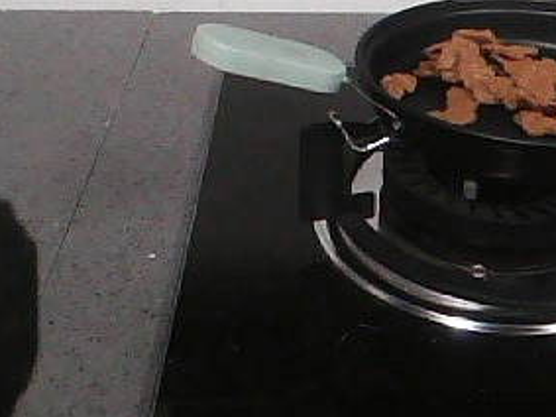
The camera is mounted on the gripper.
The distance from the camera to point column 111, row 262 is 46.3 centimetres.
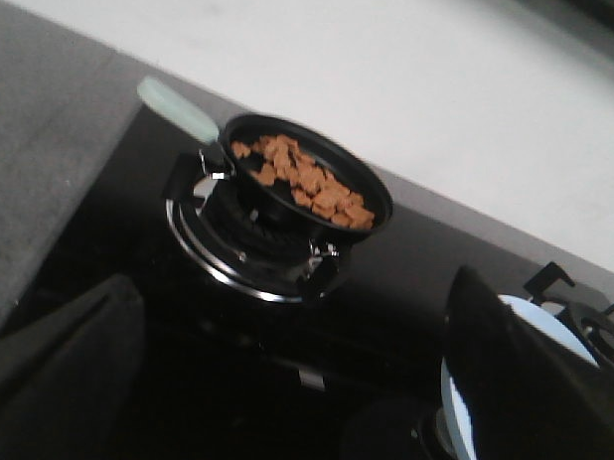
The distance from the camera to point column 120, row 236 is 37.2 centimetres.
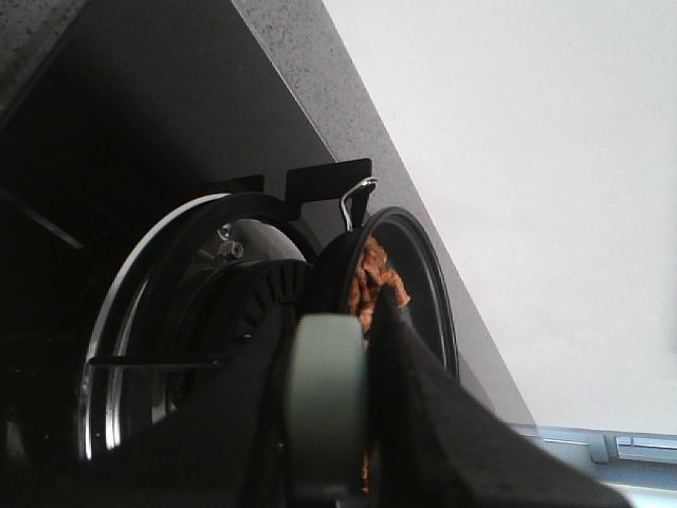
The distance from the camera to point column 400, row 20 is 38.0 centimetres.
